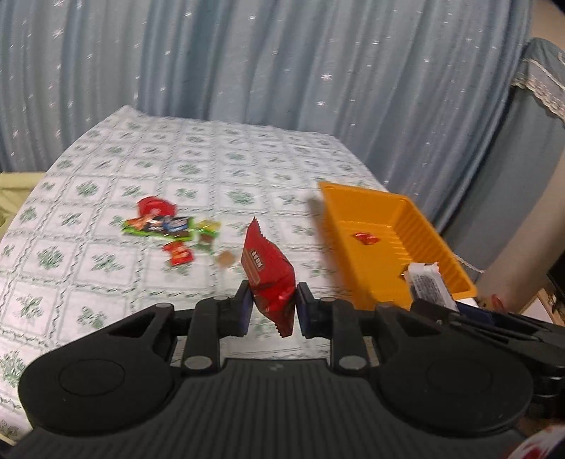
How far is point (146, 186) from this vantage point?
450 mm

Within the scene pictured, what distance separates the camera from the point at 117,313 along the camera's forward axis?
0.253 m

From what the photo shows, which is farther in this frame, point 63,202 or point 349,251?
point 63,202

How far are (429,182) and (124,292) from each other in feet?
4.716

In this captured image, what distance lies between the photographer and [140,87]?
0.706 meters

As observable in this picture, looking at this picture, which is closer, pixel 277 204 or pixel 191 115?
pixel 277 204

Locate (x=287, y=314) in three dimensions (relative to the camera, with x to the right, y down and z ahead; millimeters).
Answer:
(6, 47, 130)

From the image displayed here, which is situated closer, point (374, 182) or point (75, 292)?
point (75, 292)

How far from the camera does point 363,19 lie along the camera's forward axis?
651mm

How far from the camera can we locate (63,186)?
0.387 meters

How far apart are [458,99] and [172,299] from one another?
1417 mm

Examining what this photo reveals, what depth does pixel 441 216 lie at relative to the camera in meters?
1.302

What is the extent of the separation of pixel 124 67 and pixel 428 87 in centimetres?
116.6

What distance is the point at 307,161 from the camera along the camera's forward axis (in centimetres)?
67.8

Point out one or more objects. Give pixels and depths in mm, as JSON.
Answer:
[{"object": "red snack packet", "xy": [267, 272], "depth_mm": 130}, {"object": "blue starred curtain", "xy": [283, 64], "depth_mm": 786}, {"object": "orange tray", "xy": [357, 201], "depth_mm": 485}]

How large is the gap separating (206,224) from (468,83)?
136.0 cm

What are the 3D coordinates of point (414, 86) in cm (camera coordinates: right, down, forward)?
(55.2, -54.2, 83.8)

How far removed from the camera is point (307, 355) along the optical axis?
270mm
